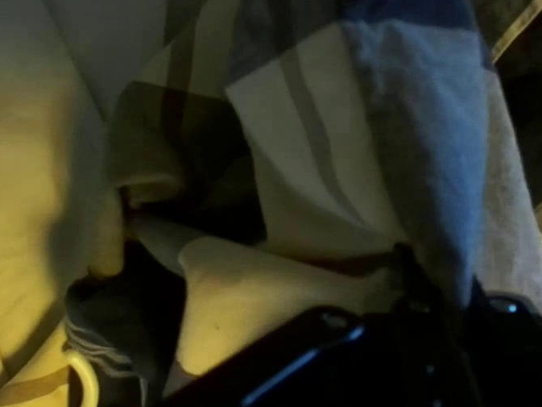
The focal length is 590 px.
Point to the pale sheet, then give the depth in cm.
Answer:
(17, 169), 25.4 cm

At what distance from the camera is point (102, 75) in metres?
0.257

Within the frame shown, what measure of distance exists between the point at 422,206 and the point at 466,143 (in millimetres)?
20

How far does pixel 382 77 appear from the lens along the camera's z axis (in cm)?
13.8

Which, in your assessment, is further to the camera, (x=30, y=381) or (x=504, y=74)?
(x=30, y=381)

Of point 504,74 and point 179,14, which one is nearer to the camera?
point 504,74

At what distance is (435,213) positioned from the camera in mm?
132

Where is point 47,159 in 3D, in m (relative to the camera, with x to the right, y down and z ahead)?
(-0.094, -0.019, 0.257)

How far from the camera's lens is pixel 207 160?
0.232 m

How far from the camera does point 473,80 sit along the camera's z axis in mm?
145

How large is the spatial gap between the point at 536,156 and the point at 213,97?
129 mm

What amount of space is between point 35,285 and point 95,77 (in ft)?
0.313

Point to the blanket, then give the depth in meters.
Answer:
(432,137), 0.135 meters

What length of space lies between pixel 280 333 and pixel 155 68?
15.4cm

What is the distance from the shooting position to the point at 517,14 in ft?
0.725

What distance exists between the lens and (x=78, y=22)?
0.249m

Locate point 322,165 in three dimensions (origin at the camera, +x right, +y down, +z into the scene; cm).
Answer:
(1.3, -1.0, 14.9)

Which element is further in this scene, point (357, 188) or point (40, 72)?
point (40, 72)

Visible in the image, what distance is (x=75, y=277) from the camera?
10.83 inches
